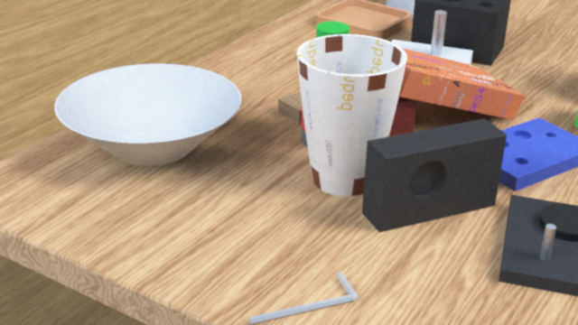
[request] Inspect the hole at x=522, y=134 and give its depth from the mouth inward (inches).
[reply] 0.2
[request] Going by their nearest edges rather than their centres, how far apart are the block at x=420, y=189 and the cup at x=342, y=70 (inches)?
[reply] 0.6
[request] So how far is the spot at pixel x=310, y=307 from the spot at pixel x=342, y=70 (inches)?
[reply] 9.4
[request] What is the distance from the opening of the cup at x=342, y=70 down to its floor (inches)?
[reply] 4.6
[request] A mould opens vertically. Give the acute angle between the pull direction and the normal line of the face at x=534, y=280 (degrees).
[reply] 88
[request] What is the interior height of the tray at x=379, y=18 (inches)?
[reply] 0.4
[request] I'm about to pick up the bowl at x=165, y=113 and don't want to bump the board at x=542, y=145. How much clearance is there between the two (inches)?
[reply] 8.1
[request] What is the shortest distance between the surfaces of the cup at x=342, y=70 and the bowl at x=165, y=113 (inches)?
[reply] 2.5
